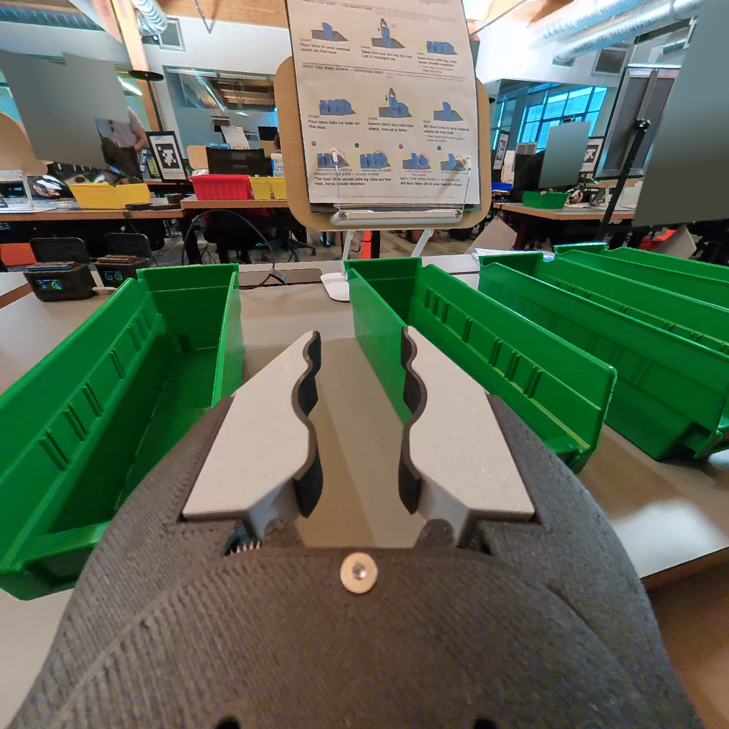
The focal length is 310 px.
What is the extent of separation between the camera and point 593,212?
2.155 m

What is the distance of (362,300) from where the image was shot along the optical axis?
33.5cm

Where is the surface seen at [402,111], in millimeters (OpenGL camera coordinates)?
(57, 385, -465)

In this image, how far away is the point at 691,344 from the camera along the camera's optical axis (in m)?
0.210

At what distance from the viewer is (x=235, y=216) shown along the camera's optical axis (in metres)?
2.015

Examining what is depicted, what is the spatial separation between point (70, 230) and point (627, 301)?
2.219 meters

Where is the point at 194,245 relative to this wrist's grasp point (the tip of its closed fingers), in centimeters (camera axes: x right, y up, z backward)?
(-104.1, 71.9, -172.6)

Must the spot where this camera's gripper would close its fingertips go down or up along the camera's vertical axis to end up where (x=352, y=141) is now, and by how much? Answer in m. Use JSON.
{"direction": "up", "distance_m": 0.316}

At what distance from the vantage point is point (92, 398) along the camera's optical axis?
205mm

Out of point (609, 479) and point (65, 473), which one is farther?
point (609, 479)

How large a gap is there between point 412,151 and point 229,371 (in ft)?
1.504

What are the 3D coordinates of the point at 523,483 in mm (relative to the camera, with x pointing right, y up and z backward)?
(36, -27, -69)

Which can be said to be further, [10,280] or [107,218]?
[107,218]

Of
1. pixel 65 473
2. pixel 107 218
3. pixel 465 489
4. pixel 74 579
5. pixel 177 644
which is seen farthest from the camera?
pixel 107 218

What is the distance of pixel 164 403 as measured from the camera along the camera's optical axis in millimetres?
299

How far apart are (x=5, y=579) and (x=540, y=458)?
215 millimetres

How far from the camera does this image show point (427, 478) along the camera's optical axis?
0.070 metres

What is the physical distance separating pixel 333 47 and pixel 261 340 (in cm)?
43.5

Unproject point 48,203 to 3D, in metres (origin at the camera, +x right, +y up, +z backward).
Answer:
(-1.663, 0.846, -1.610)

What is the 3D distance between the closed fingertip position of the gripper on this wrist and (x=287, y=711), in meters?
0.129

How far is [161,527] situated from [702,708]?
30.6 centimetres

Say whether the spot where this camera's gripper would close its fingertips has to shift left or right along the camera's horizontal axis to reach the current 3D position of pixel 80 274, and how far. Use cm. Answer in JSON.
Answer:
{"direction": "left", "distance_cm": 47.2}

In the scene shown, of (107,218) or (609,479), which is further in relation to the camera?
(107,218)

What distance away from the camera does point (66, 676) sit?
4.3 centimetres

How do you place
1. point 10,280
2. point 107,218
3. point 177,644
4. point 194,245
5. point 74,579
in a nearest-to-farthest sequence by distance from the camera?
point 177,644
point 74,579
point 10,280
point 107,218
point 194,245

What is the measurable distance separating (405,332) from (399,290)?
0.299 metres

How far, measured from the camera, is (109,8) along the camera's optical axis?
4237 millimetres
